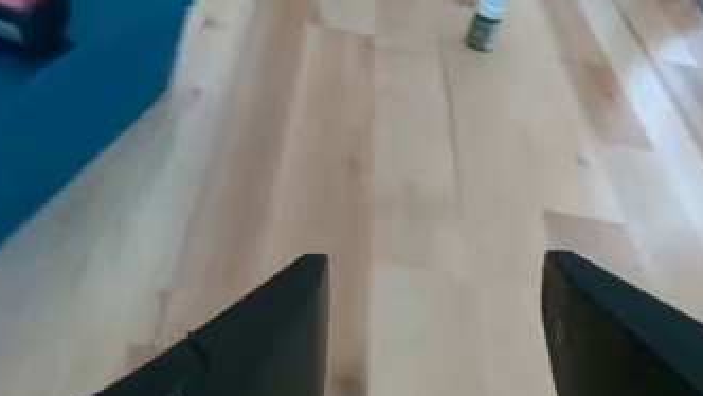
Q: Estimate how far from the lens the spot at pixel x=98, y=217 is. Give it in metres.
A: 0.280 meters
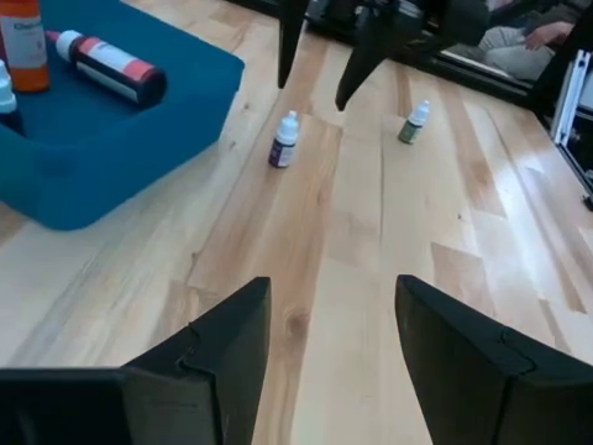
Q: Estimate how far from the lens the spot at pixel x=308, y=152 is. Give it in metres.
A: 0.378 meters
